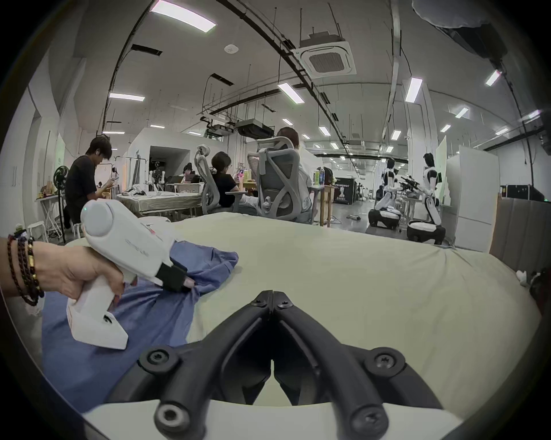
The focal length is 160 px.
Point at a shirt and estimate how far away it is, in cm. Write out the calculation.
Position in the image: (224, 182)
Endpoints: (222, 173), (230, 206)
Size in pixels = √((230 - 222)² + (206 - 173)²) = 34 px
Physical size ≈ 35.3 cm
Distance = focal length · physical size / size in pixels = 160 · 35.3 / 34 = 166.1 cm
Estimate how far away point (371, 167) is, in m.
6.41
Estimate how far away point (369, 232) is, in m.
2.74
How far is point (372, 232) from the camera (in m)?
2.70
